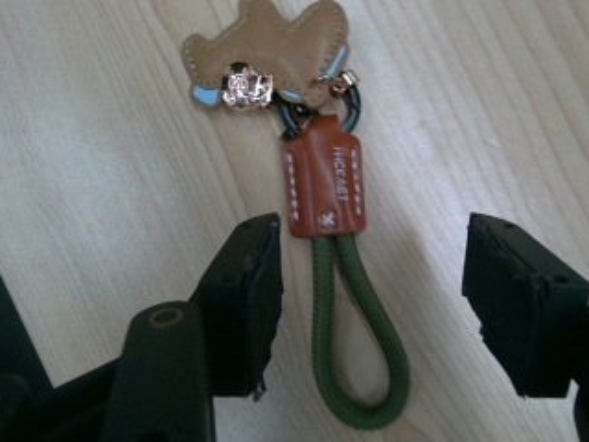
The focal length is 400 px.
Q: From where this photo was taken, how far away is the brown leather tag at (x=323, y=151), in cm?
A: ~12.6 centimetres.
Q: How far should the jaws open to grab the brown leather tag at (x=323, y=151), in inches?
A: ~1.0 inches.
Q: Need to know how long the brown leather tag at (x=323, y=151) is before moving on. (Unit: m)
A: ~0.038 metres.
